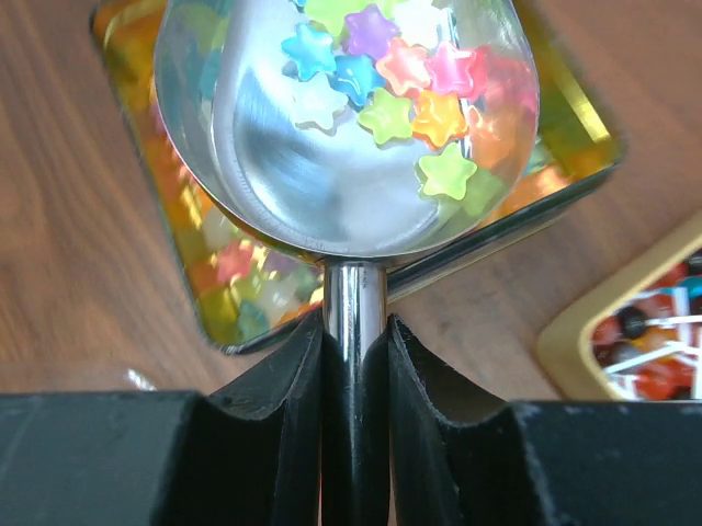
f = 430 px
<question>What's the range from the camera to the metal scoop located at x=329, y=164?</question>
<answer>13.2 cm.</answer>
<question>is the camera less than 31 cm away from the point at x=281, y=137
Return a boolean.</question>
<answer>True</answer>
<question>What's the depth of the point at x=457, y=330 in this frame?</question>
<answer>20.1 cm.</answer>
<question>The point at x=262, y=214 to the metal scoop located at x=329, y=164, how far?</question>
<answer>2.6 cm.</answer>
